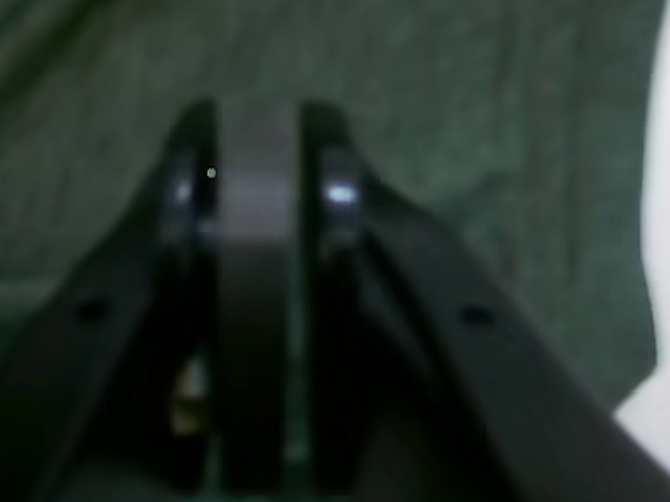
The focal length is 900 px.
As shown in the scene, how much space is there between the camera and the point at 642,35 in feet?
0.601

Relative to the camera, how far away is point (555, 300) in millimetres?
186

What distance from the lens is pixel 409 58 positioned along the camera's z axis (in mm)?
179

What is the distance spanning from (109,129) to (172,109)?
1.3 centimetres

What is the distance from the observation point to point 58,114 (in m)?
0.172

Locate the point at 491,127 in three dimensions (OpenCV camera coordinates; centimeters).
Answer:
(3.1, -2.5, 18.3)

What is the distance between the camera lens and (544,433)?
0.069 metres

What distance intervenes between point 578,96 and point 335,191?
0.339 ft

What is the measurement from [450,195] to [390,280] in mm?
97

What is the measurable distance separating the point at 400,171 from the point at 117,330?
11.0cm

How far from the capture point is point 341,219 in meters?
0.094

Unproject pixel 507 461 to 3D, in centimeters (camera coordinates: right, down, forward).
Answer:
(1.2, 1.5, 6.6)

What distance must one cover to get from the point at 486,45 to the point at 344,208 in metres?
0.097

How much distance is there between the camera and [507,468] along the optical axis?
0.214 ft

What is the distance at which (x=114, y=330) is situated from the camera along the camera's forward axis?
0.079 meters

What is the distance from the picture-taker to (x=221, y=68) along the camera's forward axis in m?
0.175

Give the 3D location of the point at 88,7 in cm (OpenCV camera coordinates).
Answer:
(-4.7, -4.7, 17.0)
